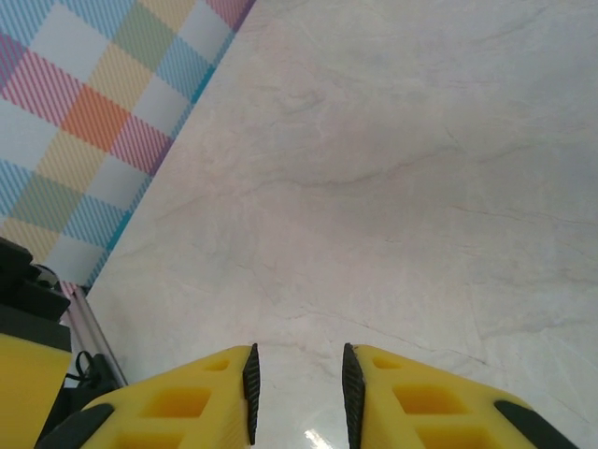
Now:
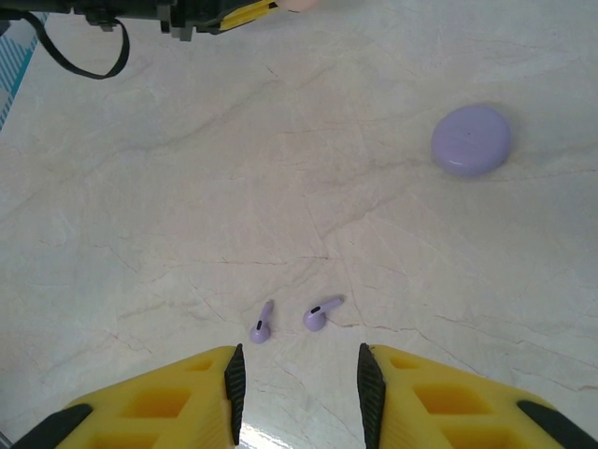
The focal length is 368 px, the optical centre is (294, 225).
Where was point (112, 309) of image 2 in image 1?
[246, 331]
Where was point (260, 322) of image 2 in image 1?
hidden
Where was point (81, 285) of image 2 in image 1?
[222, 298]
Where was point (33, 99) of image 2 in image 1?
[208, 112]
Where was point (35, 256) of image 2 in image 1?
[186, 257]
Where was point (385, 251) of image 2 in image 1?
[563, 382]
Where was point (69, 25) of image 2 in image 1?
[250, 49]
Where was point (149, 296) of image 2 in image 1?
[282, 331]
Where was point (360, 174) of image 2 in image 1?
[543, 280]
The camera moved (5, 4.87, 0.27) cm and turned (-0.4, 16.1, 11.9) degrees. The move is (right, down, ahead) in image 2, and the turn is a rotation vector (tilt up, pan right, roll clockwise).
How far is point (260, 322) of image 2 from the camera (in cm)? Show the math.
Match in image 1: hidden, so can't triangulate
Depth by eye ≈ 28.5 cm
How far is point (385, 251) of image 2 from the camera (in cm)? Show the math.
Match in image 1: (563, 382)
Lens distortion: small
With the camera's turn undone = (563, 382) rotated by (0.4, -16.1, -11.9) degrees = (449, 316)
Shift in y = 316 - 251 = 65 px
Pixels from centre = 316 - 225 = 91 px
Depth = (focal length × move down - pixels from centre × move ahead) / shift = (368 × 4.87 - 91 × 0.27) / 65 = (1792.16 - 24.57) / 65 = 1767.59 / 65 = 27.2 cm
